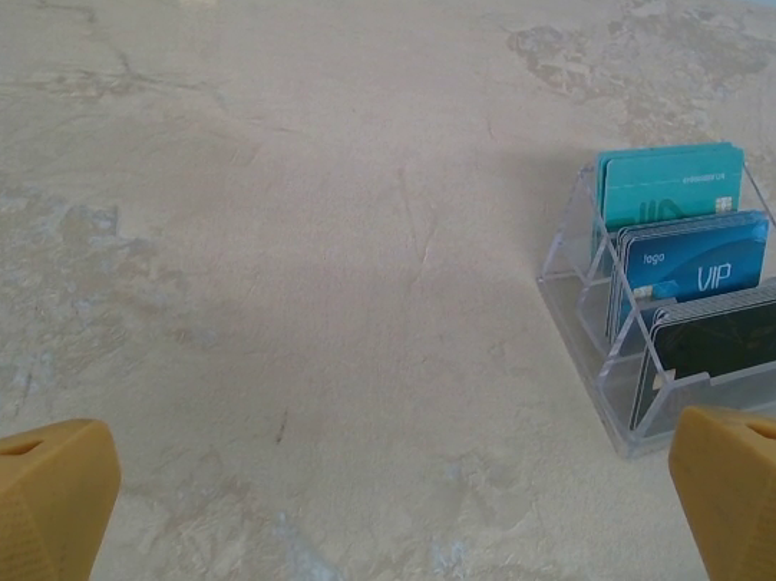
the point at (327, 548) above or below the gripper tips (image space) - below
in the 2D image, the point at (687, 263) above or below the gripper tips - above
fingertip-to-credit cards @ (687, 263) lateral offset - right 13.9 cm
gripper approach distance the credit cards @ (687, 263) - 15.6 cm
